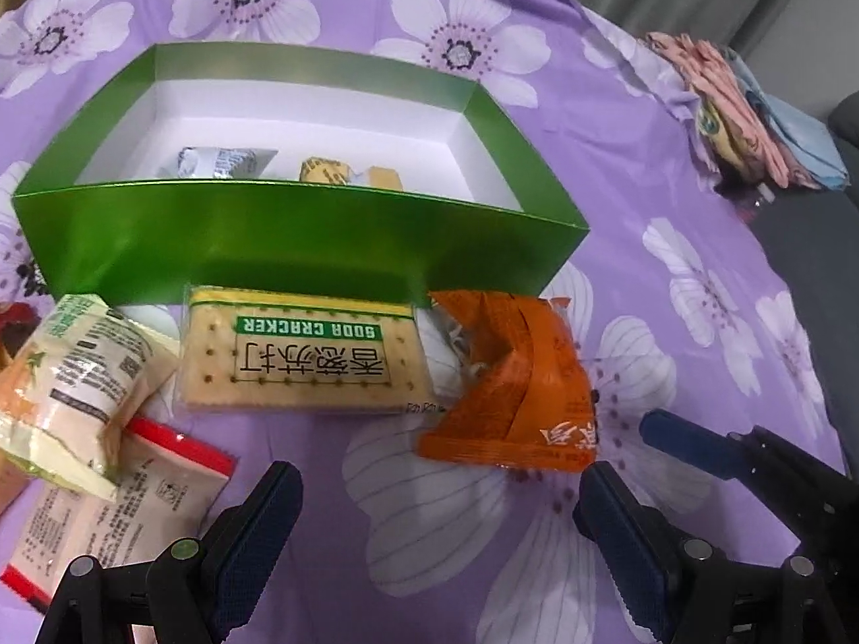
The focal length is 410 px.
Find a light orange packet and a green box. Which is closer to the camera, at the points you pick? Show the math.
Light orange packet: at (525, 414), depth ≈ 15.5 cm
Green box: at (111, 233), depth ≈ 11.5 cm
Depths: 11.5 < 15.5
Closer to the camera: green box
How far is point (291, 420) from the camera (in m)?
0.155
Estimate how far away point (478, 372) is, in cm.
17.4
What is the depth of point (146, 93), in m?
0.189
